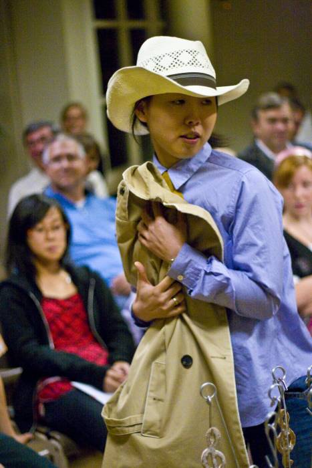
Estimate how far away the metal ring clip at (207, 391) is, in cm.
240.4
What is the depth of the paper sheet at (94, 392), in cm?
473.0
